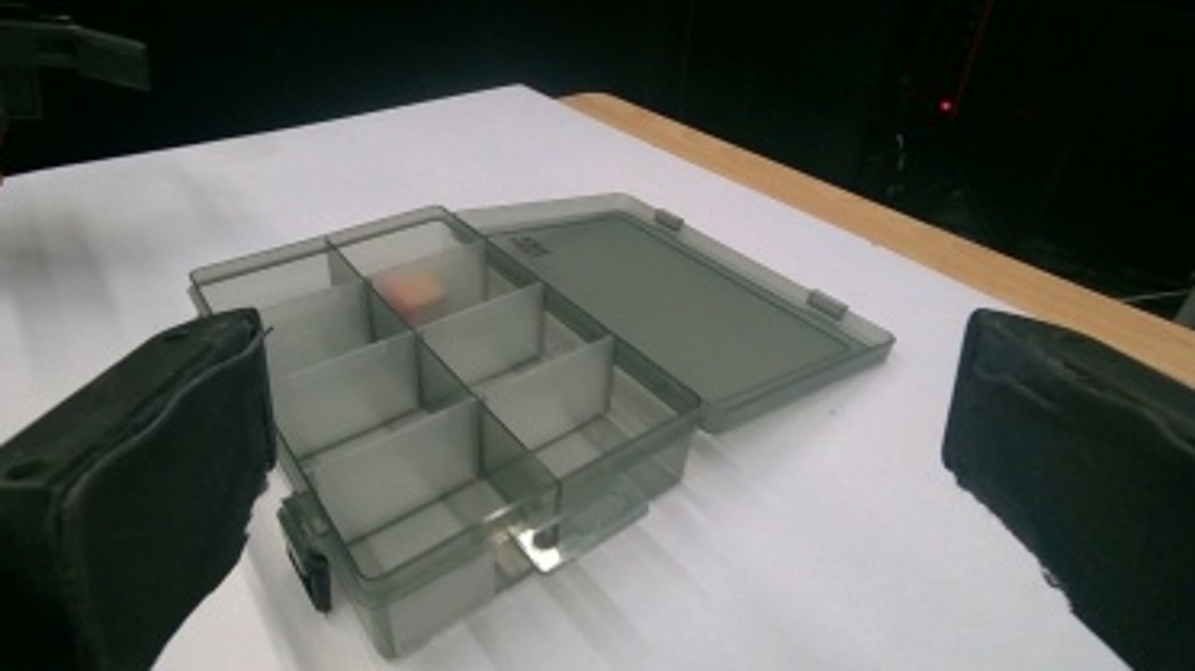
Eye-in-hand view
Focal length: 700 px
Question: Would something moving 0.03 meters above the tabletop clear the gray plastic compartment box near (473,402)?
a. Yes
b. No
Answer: b.

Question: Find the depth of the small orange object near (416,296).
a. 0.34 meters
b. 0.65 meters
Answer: a.

